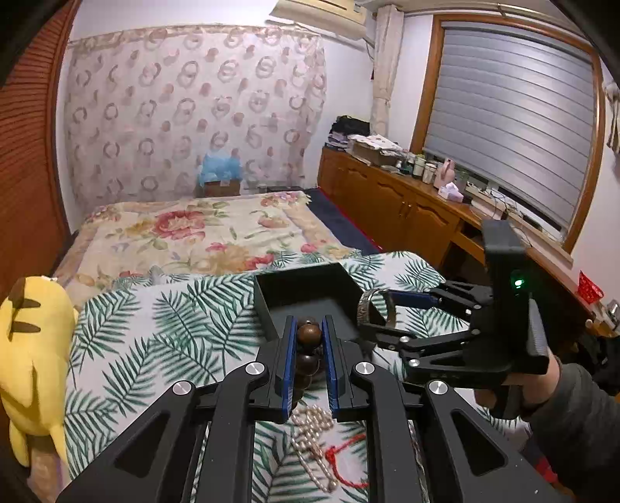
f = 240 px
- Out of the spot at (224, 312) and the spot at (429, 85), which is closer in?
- The spot at (224, 312).
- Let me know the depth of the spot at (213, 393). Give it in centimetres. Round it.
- 7cm from the camera.
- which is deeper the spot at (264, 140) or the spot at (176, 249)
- The spot at (264, 140) is farther.
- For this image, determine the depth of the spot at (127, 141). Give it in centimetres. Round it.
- It's 128cm away.
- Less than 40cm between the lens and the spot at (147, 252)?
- No.
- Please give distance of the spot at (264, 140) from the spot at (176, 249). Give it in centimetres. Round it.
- It comes to 145cm.
